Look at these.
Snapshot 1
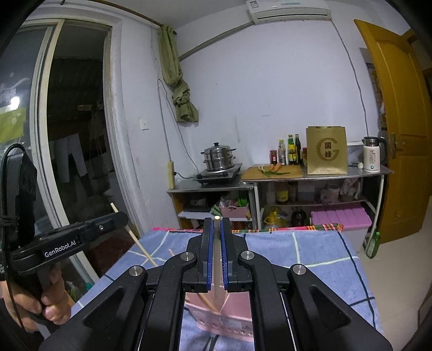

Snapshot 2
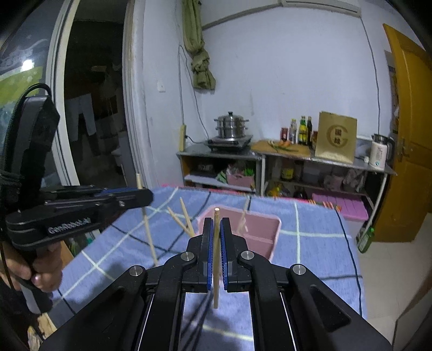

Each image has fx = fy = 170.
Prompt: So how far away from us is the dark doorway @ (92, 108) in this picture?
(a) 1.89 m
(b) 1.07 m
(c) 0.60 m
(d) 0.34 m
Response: (a) 1.89 m

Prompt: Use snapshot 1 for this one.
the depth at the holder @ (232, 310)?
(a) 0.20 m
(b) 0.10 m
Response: (a) 0.20 m

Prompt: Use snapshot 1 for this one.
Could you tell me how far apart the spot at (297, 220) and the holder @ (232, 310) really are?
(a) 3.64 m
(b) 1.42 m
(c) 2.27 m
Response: (b) 1.42 m

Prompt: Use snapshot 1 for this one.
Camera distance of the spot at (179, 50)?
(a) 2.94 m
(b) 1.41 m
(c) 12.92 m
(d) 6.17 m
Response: (b) 1.41 m

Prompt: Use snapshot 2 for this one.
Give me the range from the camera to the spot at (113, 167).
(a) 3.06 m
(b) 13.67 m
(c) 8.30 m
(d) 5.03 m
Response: (a) 3.06 m

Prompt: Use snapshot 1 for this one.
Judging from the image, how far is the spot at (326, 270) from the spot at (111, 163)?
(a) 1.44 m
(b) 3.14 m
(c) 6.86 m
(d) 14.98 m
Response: (b) 3.14 m

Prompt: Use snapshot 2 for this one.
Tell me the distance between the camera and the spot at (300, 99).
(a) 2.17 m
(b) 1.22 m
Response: (b) 1.22 m

